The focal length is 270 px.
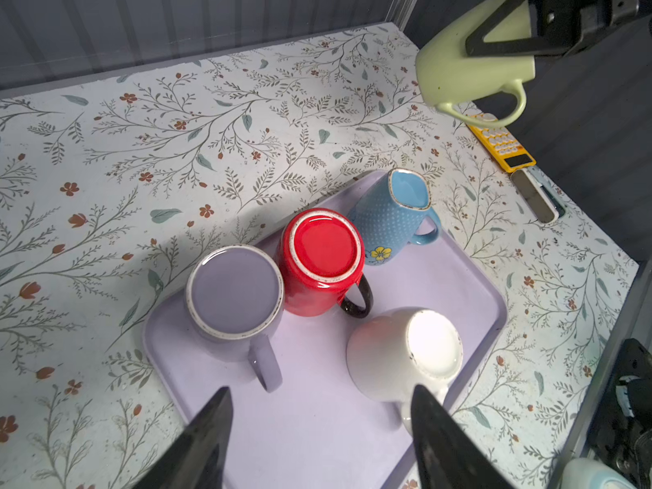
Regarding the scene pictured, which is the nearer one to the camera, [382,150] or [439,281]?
[439,281]

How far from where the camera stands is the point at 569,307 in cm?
43.0

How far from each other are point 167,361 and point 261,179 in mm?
229

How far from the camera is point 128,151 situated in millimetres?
334

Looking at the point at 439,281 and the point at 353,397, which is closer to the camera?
the point at 353,397

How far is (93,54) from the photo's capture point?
1.235 feet

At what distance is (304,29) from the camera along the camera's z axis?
0.56m

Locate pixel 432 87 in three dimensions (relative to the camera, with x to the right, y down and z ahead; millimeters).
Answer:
(117, -162, 304)

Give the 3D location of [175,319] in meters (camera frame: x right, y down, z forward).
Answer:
(-0.150, 0.070, 0.270)

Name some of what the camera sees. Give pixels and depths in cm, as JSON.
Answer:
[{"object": "pale green mug", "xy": [458, 76], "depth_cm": 28.6}, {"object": "purple mug", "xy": [234, 291], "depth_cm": 21.6}]

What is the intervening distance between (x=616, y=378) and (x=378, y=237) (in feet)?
1.31

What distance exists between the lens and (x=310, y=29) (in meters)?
0.57

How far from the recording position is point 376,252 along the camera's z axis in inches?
13.09

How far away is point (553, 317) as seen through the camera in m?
0.41

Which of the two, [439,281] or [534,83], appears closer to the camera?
[439,281]

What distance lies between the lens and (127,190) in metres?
0.31

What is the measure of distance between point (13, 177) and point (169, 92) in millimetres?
202

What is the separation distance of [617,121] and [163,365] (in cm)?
76.3
